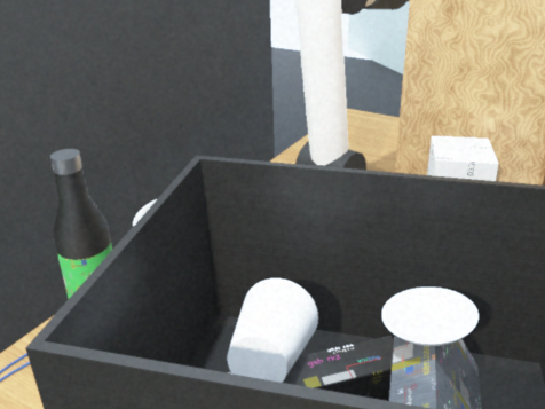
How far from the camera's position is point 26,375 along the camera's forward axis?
0.64 metres

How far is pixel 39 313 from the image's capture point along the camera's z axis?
0.98 m

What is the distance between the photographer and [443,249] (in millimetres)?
584

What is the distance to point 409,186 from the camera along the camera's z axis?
0.56 m

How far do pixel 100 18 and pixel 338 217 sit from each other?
23.36 inches

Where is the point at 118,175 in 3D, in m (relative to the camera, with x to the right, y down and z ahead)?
(-0.295, -0.055, 1.062)

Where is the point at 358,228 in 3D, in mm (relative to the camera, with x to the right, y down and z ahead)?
(93, 26, 597)

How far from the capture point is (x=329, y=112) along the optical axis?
2.446 feet

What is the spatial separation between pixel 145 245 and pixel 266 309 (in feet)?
0.40

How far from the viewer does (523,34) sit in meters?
0.61

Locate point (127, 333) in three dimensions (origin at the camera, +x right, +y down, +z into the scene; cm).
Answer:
(-12.3, 11.0, 48.0)

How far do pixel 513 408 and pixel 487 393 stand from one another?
2.8cm

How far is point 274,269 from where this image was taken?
652 millimetres

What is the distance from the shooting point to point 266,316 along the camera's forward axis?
499 mm

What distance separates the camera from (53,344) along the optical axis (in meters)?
0.36
